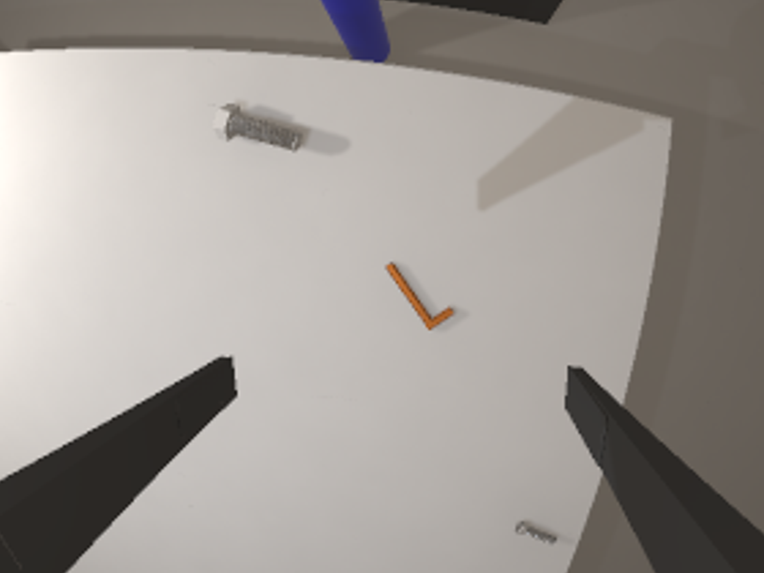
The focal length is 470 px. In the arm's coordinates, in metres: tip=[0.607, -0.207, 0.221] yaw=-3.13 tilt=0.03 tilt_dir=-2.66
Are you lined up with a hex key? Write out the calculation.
Hex key: pixel (416, 304)
Going straight down, the gripper lands at: (416, 277)
Offset right in the picture: about 0.000 m
Offset up in the picture: about -0.020 m
Picture right, in the arm's axes = (cos(yaw), sin(yaw)) = (cos(-3.13), sin(-3.13)) = (-1.000, -0.012)
Picture up, in the arm's axes = (-sin(yaw), cos(yaw)) = (0.012, -1.000)
Move = offset right * picture right + offset up * picture up = 0.000 * (-1.000, -0.012) + (-0.020) * (0.012, -1.000) = (0.000, 0.020) m
New position = tip + move = (0.607, -0.207) + (0.000, 0.020) = (0.607, -0.187) m
Distance to move = sqrt(0.000^2 + 0.020^2) = 0.02000 m
Lined up (within 0.02 m)? 0.02000 >= 0.02, so no
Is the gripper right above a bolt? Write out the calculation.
Bolt: pixel (255, 129)
Going straight down, the gripper lands at: (416, 277)
Offset right in the picture: about -0.121 m
Offset up in the picture: about 0.109 m
Picture right, in the arm's axes = (cos(yaw), sin(yaw)) = (cos(-3.13), sin(-3.13)) = (-1.000, -0.012)
Picture up, in the arm's axes = (-sin(yaw), cos(yaw)) = (0.012, -1.000)
Move = offset right * picture right + offset up * picture up = -0.121 * (-1.000, -0.012) + 0.109 * (0.012, -1.000) = (0.122, -0.108) m
New position = tip + move = (0.607, -0.207) + (0.122, -0.108) = (0.729, -0.315) m
Distance to move = sqrt(0.122^2 + (-0.108)^2) = 0.163 m
Lined up (within 0.02 m)? 0.163 >= 0.02, so no
